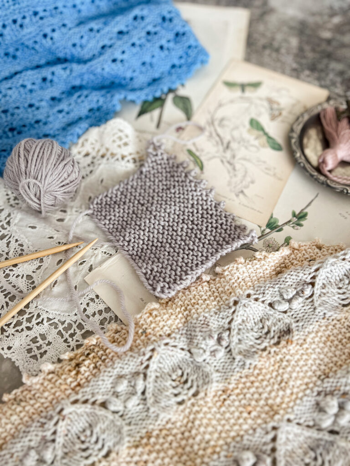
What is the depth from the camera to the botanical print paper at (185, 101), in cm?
34.5
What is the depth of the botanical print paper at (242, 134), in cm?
30.6
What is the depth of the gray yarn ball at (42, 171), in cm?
24.0
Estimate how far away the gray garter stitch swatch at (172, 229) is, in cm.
24.8
